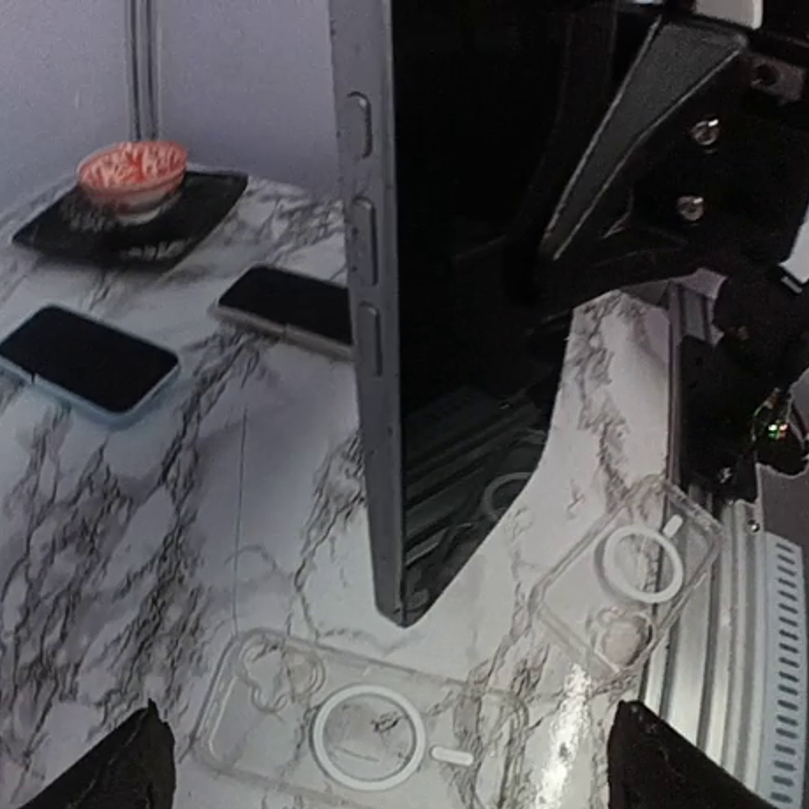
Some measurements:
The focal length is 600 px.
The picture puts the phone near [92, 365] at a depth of 39.2 centimetres.
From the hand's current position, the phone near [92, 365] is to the left.
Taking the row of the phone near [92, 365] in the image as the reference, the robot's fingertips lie below it.
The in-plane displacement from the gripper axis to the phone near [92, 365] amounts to 21.1 centimetres to the left and 3.1 centimetres down.
